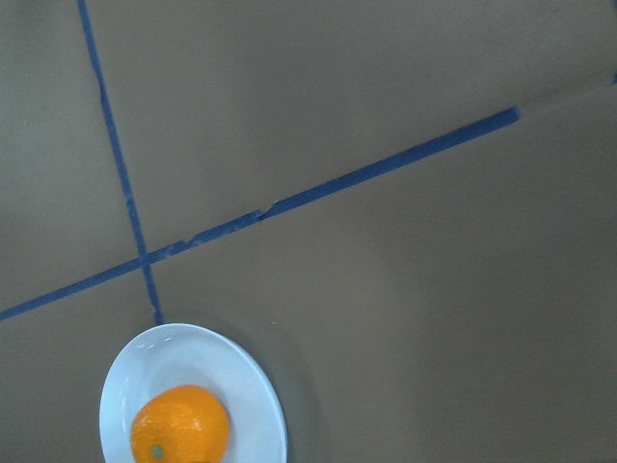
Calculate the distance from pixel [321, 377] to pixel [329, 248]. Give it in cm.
From pixel [321, 377] to pixel [329, 248] it is 9.8 centimeters.
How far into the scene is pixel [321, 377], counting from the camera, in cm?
Seen from the camera, pixel [321, 377] lies at a depth of 33.8 centimeters.
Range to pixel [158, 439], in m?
Pixel [158, 439] sits 0.328 meters from the camera.
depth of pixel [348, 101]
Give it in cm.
Pixel [348, 101] is at a depth of 33.2 centimeters.
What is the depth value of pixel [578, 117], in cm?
The distance between the lens and pixel [578, 117] is 27.5 centimeters.
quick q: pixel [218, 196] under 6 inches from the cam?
no
